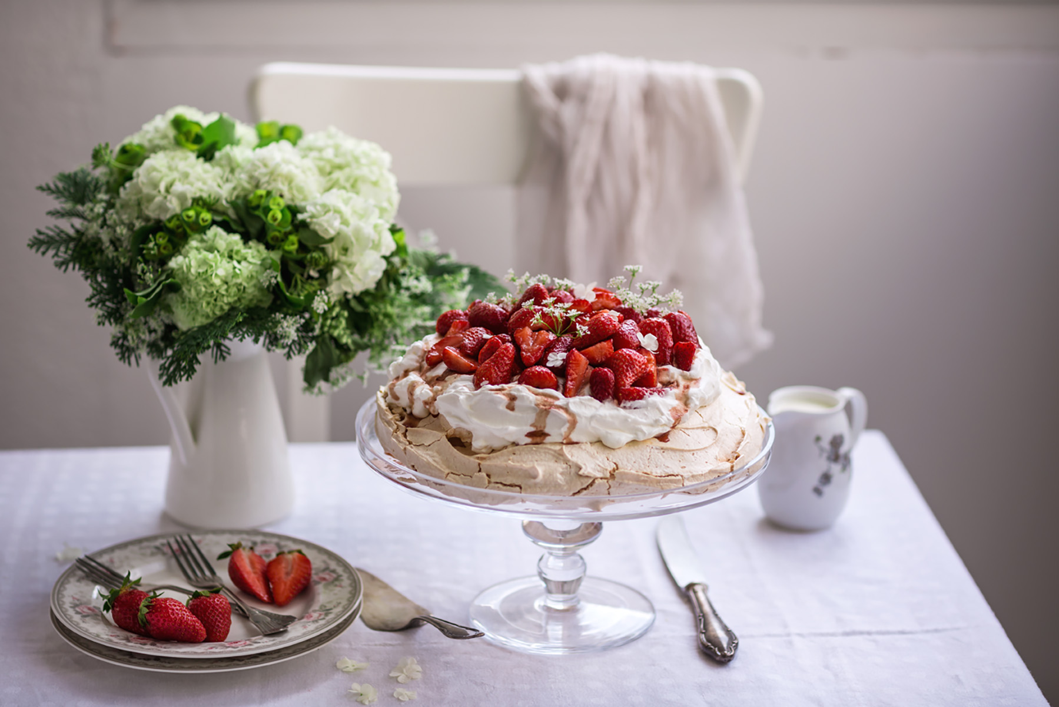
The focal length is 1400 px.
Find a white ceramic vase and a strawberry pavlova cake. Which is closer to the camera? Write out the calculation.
White ceramic vase: pixel (226, 445), depth ≈ 112.9 cm
Strawberry pavlova cake: pixel (570, 395), depth ≈ 94.2 cm
Comparison: 94.2 < 112.9
Closer to the camera: strawberry pavlova cake
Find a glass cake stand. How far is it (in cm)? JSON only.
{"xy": [560, 538], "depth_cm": 100.5}
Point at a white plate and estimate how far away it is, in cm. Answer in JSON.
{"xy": [163, 570], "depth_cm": 104.1}
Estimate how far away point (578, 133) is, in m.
1.52
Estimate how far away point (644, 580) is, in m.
1.09
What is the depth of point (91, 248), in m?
1.08
